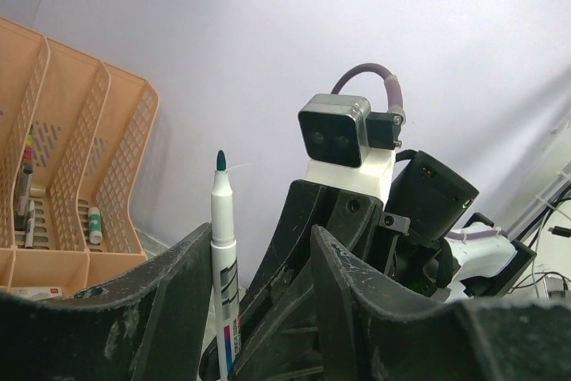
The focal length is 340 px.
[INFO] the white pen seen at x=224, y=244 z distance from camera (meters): 0.13
